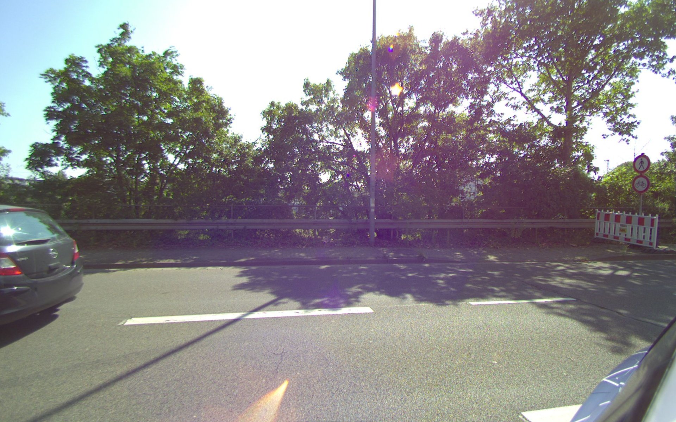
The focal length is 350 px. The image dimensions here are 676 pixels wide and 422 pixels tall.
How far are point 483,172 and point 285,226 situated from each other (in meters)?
9.17

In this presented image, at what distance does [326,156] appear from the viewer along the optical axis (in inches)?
532

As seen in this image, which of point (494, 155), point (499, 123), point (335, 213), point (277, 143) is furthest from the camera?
point (499, 123)

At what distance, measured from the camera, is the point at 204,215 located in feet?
37.2

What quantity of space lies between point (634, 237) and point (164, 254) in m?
14.3

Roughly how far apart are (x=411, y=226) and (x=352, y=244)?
2340mm

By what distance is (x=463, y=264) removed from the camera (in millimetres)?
8872

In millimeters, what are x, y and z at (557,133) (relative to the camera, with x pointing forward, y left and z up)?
(14540, -9318, 2946)

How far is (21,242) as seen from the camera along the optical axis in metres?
3.61

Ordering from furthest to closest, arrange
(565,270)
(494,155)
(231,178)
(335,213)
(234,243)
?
(494,155) → (335,213) → (231,178) → (234,243) → (565,270)

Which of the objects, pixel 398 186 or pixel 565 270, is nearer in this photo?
pixel 565 270

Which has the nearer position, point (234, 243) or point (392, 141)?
point (234, 243)

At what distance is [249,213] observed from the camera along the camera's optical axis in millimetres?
11285

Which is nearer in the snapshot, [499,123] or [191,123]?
[191,123]

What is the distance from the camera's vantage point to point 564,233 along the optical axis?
13.0 metres

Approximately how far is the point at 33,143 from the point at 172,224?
518 cm

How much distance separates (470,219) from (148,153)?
11.3 metres

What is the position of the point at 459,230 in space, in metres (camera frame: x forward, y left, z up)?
(11.79, -4.25, -0.75)

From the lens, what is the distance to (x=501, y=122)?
15.8m

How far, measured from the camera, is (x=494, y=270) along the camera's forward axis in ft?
26.9

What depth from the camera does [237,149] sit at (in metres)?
11.7

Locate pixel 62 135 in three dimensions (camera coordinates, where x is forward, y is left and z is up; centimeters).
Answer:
(1032, 799, 203)

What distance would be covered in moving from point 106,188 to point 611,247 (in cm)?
1648
